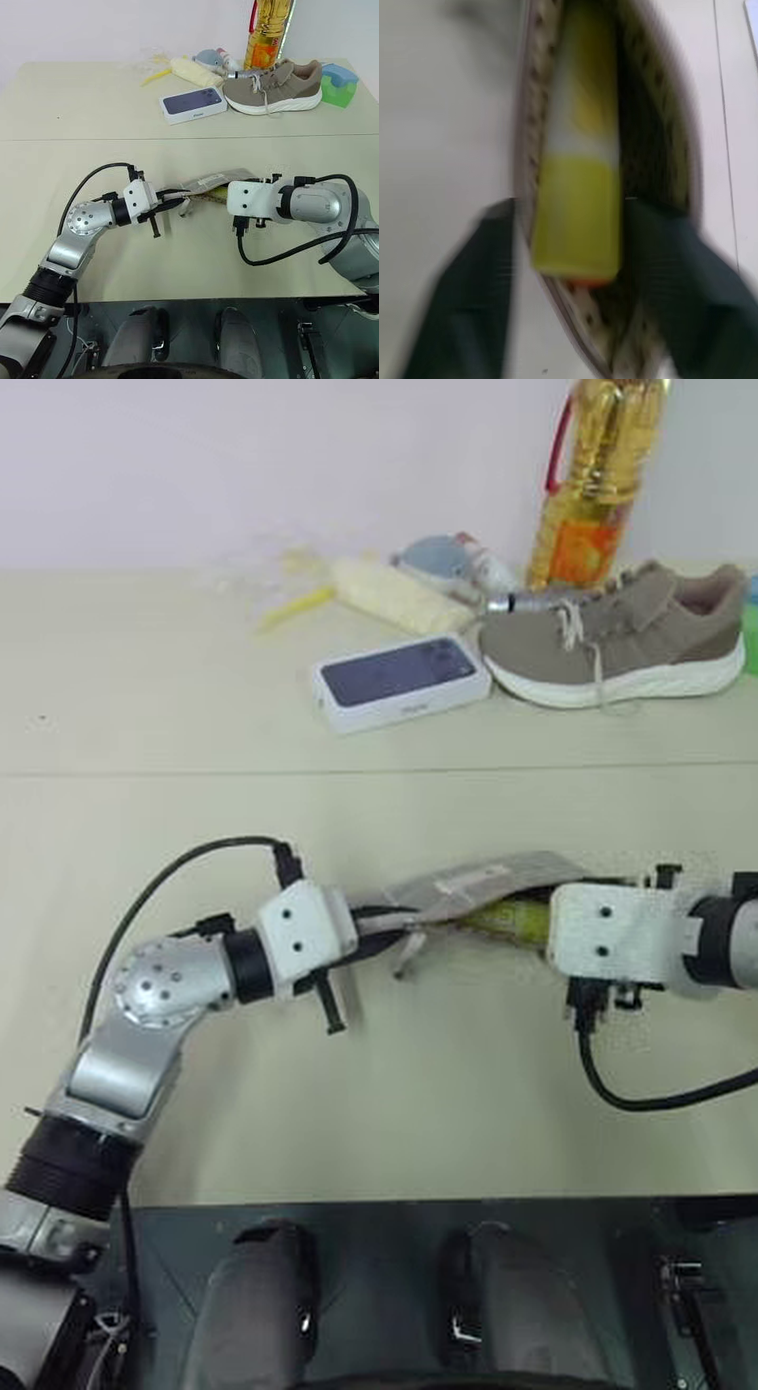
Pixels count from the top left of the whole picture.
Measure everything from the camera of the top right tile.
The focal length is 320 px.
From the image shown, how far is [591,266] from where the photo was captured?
95 mm

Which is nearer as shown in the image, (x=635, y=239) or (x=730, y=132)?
(x=635, y=239)

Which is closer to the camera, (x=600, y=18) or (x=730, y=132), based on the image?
(x=600, y=18)

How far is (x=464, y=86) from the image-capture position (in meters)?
0.134

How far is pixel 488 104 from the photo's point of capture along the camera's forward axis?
5.53 inches

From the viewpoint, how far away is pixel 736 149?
291 millimetres

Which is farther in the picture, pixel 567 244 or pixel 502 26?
pixel 502 26

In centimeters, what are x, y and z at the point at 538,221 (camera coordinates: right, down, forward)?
(-0.9, 1.0, 9.8)

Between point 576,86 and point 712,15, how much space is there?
8.93 inches

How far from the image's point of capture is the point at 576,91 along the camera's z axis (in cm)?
11.0

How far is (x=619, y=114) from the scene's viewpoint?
12.0cm

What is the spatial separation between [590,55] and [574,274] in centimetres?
7.6

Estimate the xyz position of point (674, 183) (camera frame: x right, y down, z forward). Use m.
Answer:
(0.035, -0.002, 0.110)

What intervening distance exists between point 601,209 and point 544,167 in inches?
0.89

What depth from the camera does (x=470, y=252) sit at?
0.238ft

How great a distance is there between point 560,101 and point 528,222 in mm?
43

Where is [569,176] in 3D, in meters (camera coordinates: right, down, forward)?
(0.000, -0.004, 0.101)

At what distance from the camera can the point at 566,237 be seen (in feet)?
0.316

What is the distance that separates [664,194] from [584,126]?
0.036 m

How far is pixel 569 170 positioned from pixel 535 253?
28 millimetres

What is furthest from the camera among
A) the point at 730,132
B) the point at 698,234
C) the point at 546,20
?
the point at 730,132

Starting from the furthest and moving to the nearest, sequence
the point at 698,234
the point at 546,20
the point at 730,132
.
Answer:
1. the point at 730,132
2. the point at 546,20
3. the point at 698,234

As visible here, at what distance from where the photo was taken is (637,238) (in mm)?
96
